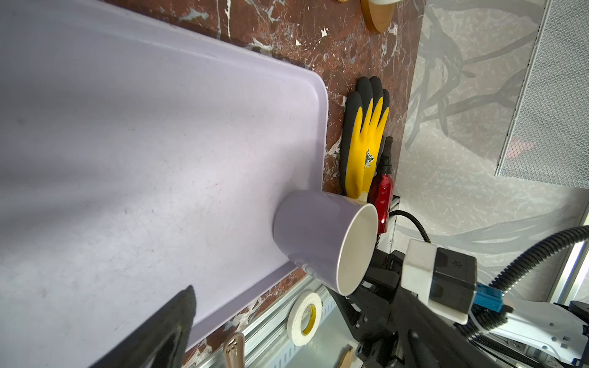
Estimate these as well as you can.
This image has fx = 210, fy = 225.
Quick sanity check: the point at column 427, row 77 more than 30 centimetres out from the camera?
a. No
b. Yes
b
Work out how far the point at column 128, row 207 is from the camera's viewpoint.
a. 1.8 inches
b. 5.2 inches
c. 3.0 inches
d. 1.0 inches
b
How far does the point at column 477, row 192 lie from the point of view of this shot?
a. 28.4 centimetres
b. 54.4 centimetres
b
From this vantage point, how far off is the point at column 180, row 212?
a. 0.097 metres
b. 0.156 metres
b
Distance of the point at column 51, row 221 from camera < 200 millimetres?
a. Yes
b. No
a
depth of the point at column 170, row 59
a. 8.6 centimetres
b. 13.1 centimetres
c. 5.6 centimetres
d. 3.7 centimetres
b
